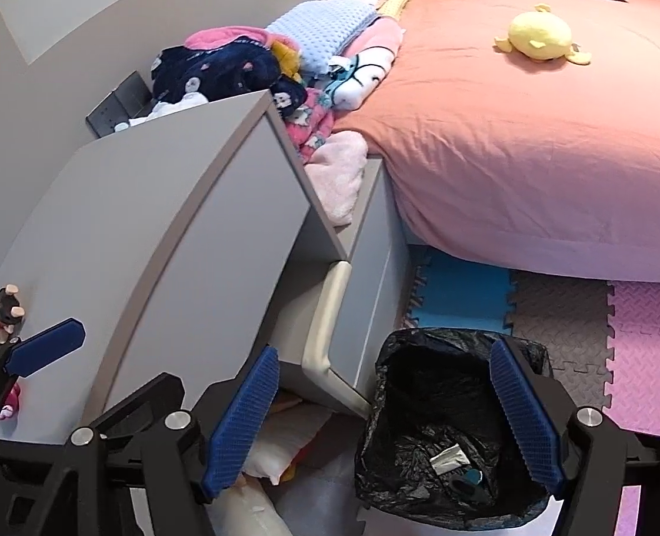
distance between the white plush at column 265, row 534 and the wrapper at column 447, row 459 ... 0.436 m.
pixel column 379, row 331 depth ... 0.798 m.
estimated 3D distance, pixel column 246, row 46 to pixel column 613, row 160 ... 0.743 m.
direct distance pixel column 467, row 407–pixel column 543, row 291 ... 0.382 m.
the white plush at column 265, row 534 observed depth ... 0.600 m.
